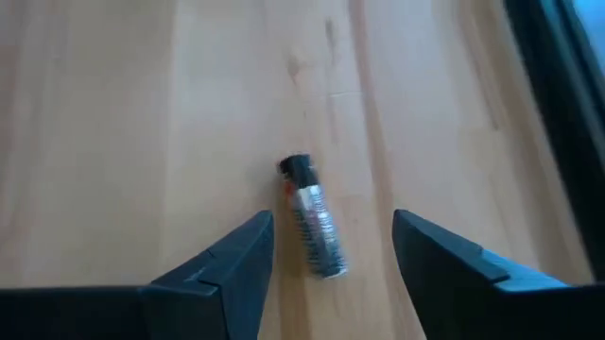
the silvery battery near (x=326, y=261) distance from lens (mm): 111
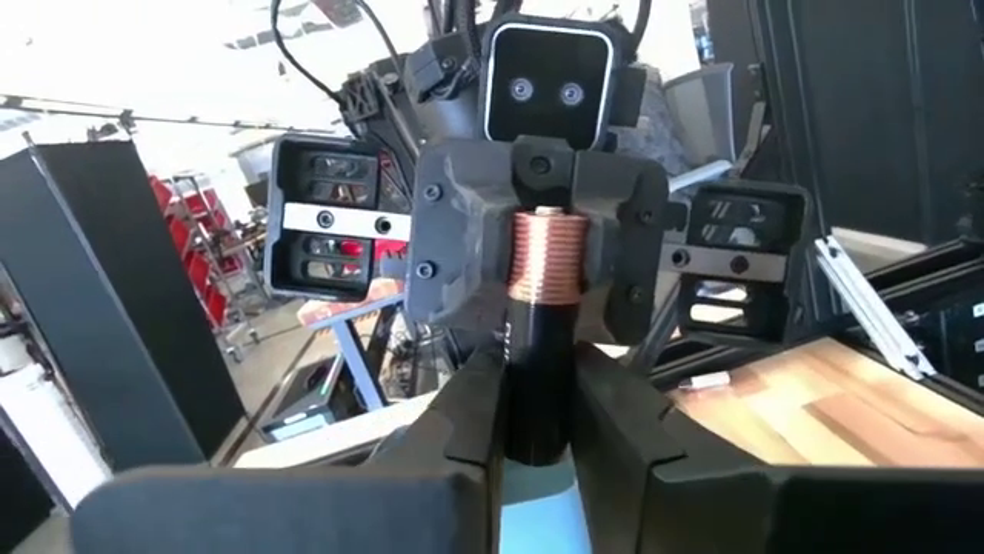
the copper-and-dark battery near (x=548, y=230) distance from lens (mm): 88
